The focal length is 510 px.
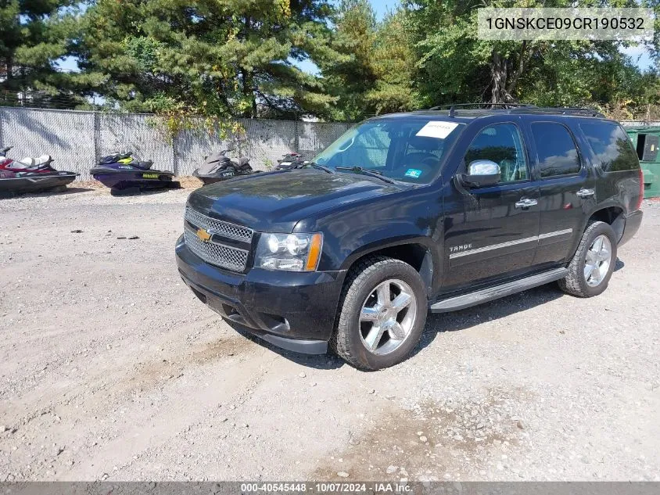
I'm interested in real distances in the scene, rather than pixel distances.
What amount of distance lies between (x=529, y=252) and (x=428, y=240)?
1403mm

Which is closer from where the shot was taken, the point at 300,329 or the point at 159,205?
the point at 300,329

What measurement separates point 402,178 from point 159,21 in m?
15.9

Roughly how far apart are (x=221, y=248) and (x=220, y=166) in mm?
9422

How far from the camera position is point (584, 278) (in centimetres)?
559

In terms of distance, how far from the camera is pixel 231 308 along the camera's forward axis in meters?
3.71

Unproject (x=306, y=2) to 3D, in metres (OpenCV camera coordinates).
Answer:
(-0.87, -8.90, 18.72)

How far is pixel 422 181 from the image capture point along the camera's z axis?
4.13 metres

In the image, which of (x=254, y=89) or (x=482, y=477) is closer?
(x=482, y=477)

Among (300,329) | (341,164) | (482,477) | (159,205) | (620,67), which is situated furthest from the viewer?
(620,67)

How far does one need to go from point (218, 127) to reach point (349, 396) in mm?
15661

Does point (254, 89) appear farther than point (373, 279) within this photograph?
Yes

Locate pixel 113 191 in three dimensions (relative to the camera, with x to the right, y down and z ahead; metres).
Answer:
(-5.51, -1.41, 13.12)

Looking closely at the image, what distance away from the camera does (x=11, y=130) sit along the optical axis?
14.2 metres

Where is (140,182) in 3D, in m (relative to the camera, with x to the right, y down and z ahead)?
(-4.78, -1.64, 12.99)

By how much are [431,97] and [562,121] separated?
686 inches

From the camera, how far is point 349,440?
10.2 feet

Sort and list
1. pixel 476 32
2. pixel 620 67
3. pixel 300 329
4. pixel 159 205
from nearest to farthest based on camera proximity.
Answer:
1. pixel 300 329
2. pixel 159 205
3. pixel 476 32
4. pixel 620 67

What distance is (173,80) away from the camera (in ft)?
60.8

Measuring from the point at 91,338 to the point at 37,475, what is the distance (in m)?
1.68

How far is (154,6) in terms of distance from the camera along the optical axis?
16.9 metres

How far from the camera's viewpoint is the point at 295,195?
3875mm

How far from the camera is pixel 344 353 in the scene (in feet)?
12.3
